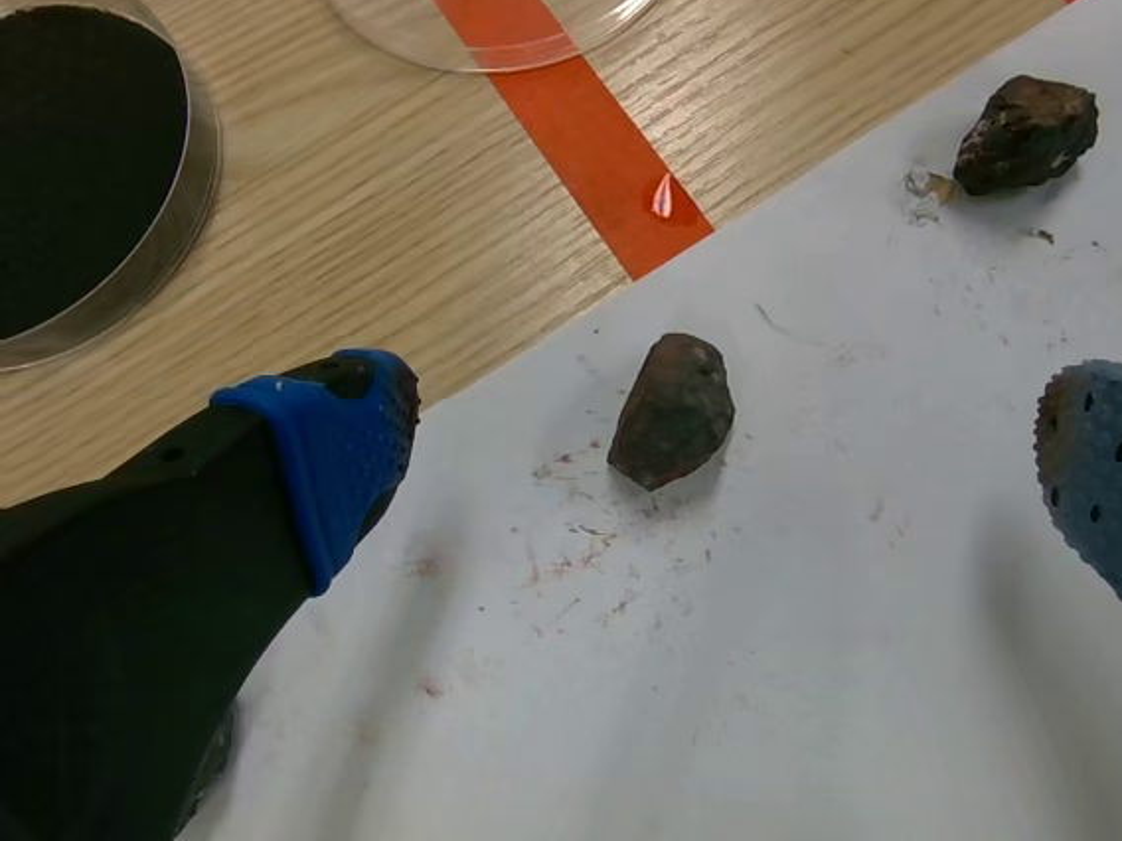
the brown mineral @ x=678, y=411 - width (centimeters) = 1.8
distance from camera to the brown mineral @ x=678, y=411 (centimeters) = 12.8
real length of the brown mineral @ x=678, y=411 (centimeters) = 2.8
